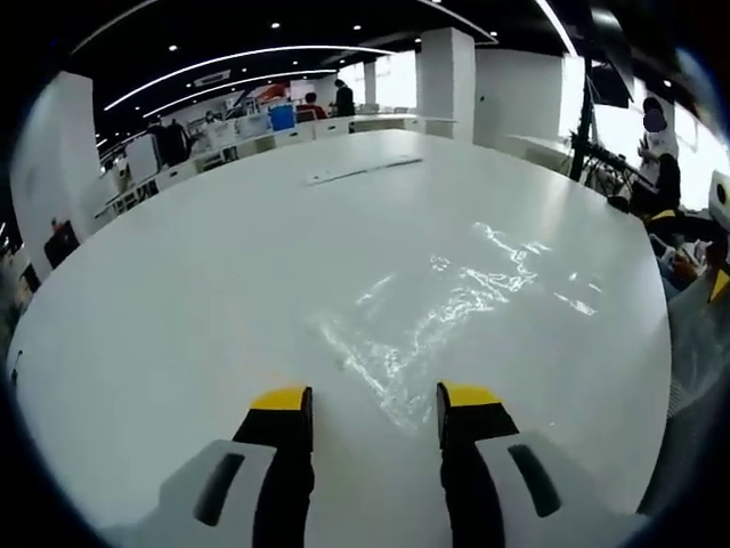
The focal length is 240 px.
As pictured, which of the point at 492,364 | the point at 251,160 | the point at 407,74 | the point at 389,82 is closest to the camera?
the point at 492,364

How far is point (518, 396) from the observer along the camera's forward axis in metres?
0.114

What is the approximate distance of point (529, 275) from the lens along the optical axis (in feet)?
0.649

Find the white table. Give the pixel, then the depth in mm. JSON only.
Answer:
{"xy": [228, 252], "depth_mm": 243}

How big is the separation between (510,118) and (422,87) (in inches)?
67.17

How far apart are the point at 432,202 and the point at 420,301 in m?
0.192

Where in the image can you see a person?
[660,160]

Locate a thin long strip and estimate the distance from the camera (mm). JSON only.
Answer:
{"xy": [364, 170], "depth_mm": 449}

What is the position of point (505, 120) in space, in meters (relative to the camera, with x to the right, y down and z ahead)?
(2.447, -2.836, 3.285)

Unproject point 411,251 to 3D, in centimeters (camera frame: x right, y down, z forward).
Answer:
(3.7, -2.3, 23.1)

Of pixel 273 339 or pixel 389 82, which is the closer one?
pixel 273 339

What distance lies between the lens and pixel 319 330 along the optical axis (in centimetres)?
16.2

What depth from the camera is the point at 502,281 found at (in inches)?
7.62

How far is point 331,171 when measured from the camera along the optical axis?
456mm

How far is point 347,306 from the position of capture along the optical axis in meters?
0.179

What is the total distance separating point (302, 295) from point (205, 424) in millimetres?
125

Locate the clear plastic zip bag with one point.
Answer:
(456, 303)

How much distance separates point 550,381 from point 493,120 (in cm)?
497.8

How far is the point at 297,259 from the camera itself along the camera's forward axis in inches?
8.92

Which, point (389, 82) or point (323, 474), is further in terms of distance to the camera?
point (389, 82)

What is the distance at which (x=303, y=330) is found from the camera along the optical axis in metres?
0.162
